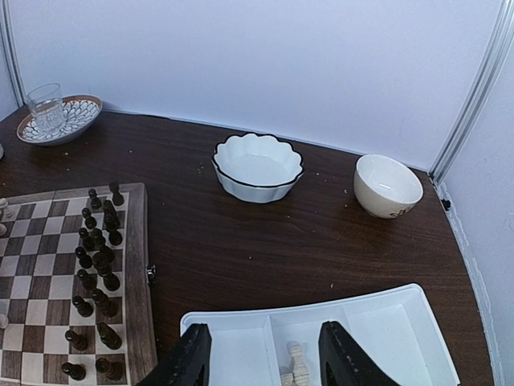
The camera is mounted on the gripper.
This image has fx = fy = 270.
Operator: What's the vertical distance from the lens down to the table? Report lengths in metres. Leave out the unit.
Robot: 0.283
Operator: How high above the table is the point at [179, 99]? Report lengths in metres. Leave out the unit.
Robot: 0.035
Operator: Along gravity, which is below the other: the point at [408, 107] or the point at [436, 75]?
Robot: point at [408, 107]
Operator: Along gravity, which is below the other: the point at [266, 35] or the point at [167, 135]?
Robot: point at [167, 135]
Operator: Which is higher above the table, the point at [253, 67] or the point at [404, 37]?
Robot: point at [404, 37]
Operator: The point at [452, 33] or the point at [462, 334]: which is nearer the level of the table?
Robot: point at [462, 334]
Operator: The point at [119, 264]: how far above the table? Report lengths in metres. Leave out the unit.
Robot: 0.024
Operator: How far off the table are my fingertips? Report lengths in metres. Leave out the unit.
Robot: 0.181
